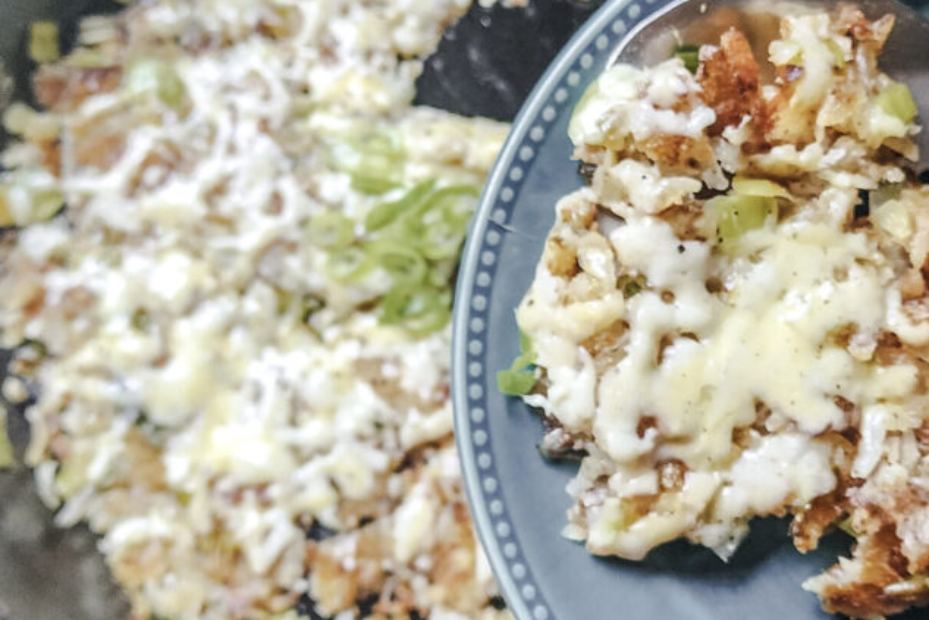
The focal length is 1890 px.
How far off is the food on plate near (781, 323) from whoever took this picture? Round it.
43cm, roughly.
